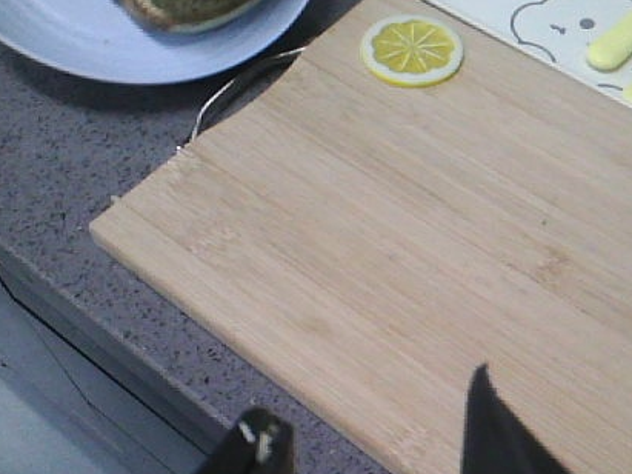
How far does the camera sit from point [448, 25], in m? 0.445 m
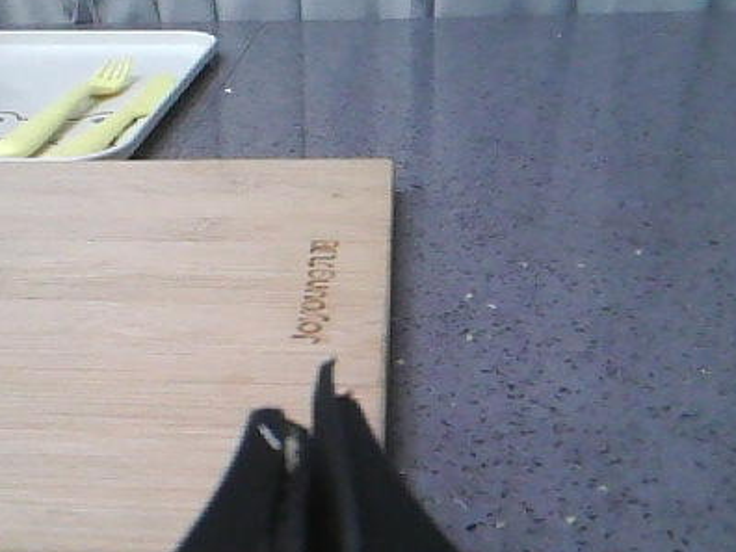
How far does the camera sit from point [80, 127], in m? 0.496 m
